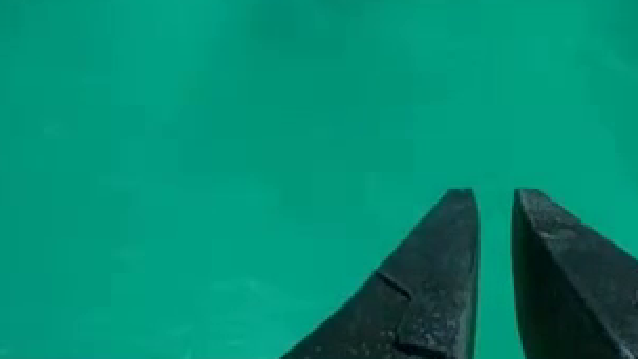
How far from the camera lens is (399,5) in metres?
0.341

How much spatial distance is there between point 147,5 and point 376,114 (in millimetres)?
133

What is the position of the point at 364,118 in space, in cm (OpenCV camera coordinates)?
(2.1, -2.8, 31.1)

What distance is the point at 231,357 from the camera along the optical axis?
0.877 ft

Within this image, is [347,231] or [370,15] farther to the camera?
[370,15]

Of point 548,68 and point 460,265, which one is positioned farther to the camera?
point 548,68

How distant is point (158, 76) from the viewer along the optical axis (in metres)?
0.333

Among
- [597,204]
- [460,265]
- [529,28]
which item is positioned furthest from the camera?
[529,28]

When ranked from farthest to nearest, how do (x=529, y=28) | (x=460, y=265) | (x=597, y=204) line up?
(x=529, y=28) → (x=597, y=204) → (x=460, y=265)

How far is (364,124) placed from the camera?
0.309m

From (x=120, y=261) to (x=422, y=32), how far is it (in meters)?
0.170

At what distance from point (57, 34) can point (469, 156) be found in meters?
0.207

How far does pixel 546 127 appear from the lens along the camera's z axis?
0.982 ft

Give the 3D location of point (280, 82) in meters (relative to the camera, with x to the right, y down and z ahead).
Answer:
(-0.017, -0.046, 0.324)

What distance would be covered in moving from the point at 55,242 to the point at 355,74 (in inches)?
5.66

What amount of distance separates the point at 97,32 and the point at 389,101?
0.483ft

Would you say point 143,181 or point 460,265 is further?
point 143,181

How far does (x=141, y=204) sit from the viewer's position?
0.301 metres

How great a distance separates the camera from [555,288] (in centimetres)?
7.9

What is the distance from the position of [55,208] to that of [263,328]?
0.336 feet

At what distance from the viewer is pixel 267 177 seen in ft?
0.990

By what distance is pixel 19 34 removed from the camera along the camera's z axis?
0.353 metres

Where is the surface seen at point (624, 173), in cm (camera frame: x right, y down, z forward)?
(13.4, -0.2, 28.5)
